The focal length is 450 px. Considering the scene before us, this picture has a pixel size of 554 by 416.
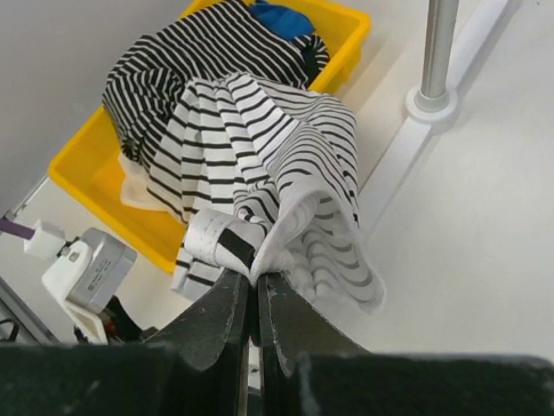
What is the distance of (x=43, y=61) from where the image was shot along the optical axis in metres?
0.61

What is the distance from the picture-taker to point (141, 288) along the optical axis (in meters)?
0.52

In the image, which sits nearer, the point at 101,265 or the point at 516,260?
the point at 101,265

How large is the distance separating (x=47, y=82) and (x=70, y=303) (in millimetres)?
498

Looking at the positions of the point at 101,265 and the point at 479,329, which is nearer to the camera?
the point at 101,265

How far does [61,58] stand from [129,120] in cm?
23.1

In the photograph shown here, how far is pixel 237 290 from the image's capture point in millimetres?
105

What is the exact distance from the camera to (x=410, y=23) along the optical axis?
57.9 cm

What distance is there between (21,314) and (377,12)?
606 mm

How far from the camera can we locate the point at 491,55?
53.0 centimetres

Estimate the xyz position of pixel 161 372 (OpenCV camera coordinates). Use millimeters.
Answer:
(-8, 12, 33)

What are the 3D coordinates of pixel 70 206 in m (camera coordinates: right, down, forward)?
(-0.280, -0.002, 0.596)

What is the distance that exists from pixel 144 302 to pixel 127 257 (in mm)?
262

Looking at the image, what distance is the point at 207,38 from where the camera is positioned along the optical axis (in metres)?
0.56

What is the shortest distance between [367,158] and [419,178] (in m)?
0.06

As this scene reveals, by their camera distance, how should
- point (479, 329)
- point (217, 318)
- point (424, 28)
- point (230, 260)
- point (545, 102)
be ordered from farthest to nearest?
point (424, 28) > point (545, 102) > point (479, 329) > point (230, 260) > point (217, 318)

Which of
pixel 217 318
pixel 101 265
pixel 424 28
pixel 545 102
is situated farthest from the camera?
pixel 424 28

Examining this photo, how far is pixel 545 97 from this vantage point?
491 mm

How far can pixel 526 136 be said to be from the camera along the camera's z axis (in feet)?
1.57

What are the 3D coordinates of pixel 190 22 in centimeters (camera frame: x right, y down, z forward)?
(-11.2, -24.0, 57.0)

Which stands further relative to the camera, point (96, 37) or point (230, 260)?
point (96, 37)

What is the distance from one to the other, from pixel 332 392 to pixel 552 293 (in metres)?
0.46

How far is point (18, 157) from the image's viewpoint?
65.1cm
